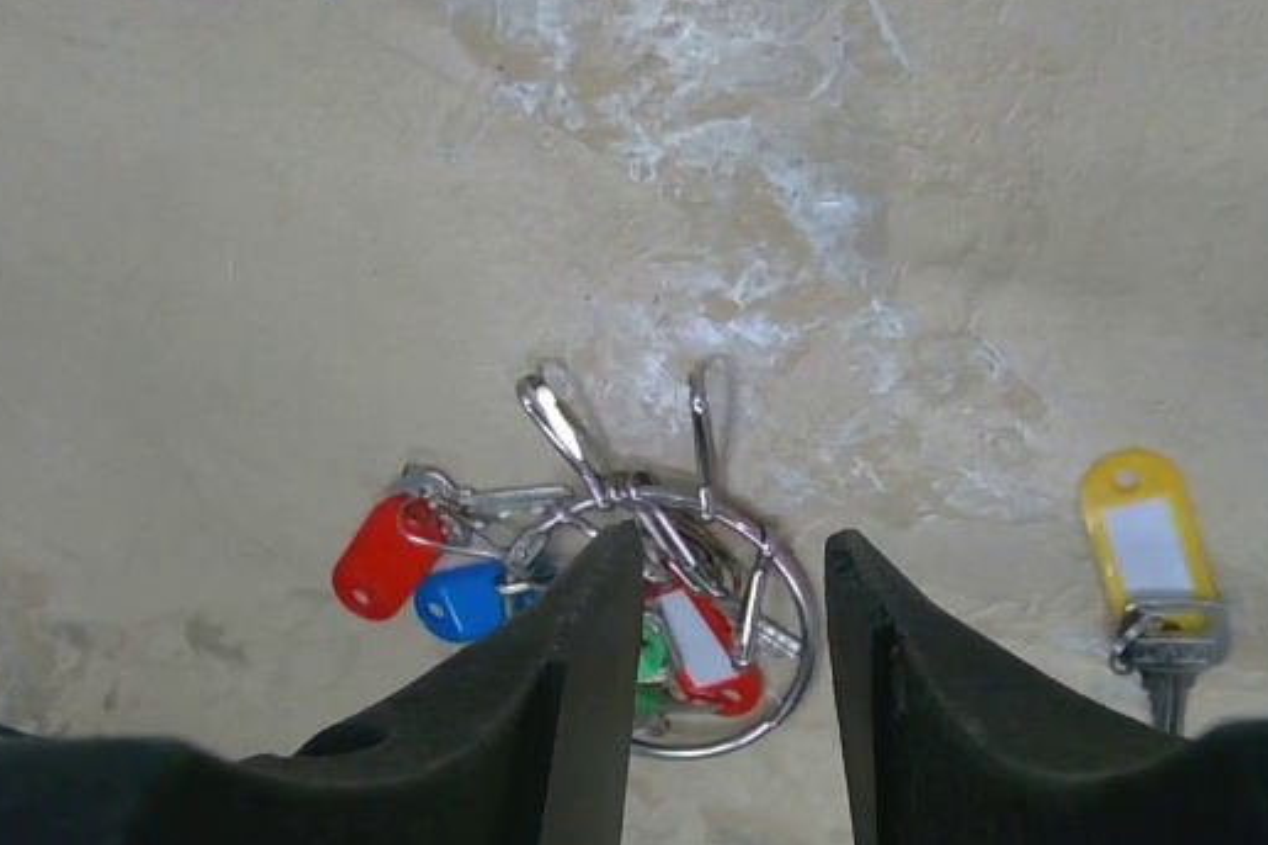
Sliding the yellow tag at (1136, 503) straight sideways out of the frame, which way is the shorter trip, right or left?
Answer:
Right
If the red-tagged key at (380, 567) and the yellow tag at (1136, 503) traded places in a tray, with the yellow tag at (1136, 503) moving to where the red-tagged key at (380, 567) is, which way in the image would the yellow tag at (1136, 503) move, left or right?
Answer:
Left
